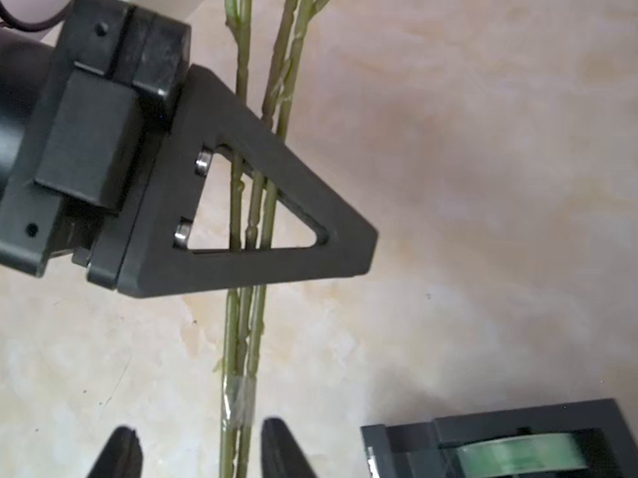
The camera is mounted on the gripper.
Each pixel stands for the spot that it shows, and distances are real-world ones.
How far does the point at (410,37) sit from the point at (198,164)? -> The distance of the point at (198,164) from the point at (410,37) is about 0.35 m.
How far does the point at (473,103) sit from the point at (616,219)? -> The distance of the point at (616,219) from the point at (473,103) is about 0.12 m.
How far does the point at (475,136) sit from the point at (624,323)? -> The distance of the point at (624,323) from the point at (475,136) is about 0.14 m.
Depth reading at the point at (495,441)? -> The point at (495,441) lies at roughly 0.24 m from the camera.
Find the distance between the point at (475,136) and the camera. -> Looking through the camera, the point at (475,136) is about 0.37 m away.
